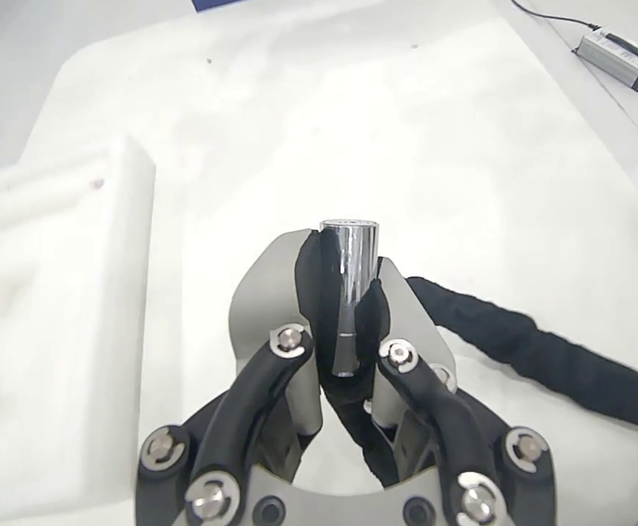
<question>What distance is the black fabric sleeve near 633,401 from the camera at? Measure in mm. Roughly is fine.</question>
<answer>178</answer>
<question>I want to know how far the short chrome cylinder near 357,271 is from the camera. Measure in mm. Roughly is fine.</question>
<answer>114</answer>
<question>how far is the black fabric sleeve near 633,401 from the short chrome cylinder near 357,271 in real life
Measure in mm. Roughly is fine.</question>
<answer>196</answer>
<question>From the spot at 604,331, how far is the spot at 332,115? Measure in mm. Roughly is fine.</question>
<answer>302</answer>
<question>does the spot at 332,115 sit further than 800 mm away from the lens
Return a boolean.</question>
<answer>False</answer>
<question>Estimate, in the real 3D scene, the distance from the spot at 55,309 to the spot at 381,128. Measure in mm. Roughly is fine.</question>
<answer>313</answer>
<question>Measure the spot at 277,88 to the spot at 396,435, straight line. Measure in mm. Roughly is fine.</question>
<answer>400</answer>
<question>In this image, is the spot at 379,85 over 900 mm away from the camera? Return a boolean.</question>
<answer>False</answer>
